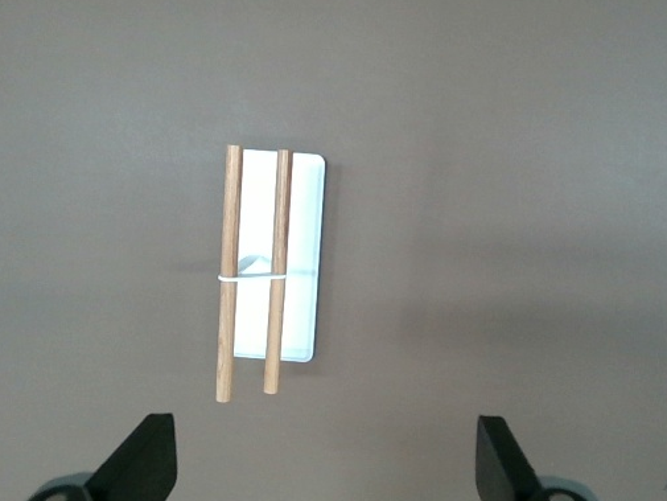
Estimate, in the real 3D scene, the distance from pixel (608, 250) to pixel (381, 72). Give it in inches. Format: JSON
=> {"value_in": 13.0}
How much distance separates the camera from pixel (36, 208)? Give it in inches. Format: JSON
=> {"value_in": 24.2}
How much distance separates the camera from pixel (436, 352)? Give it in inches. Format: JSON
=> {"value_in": 23.7}
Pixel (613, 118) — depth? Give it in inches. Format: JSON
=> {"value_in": 22.0}
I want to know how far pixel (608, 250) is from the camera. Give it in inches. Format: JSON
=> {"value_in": 22.6}
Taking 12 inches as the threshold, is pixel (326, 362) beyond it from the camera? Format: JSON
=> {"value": true}
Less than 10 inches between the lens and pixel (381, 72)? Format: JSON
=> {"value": false}
